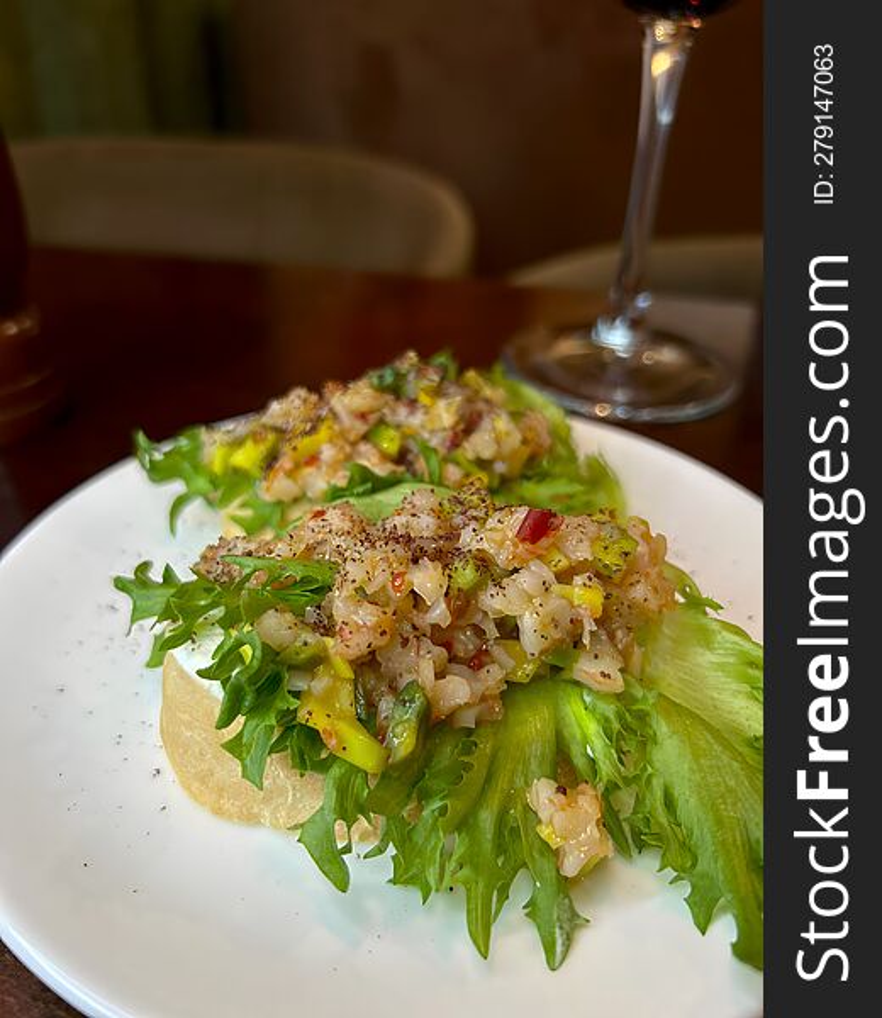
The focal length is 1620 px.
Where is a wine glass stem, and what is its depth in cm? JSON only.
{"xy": [645, 177], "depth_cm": 50.3}
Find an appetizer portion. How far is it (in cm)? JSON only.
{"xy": [482, 701], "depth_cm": 33.0}
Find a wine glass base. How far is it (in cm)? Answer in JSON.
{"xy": [623, 374], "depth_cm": 52.0}
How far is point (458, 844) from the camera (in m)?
0.318
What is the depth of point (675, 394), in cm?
51.0
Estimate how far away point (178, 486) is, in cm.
41.6
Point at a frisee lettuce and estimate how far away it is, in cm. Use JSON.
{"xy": [492, 766], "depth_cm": 32.7}
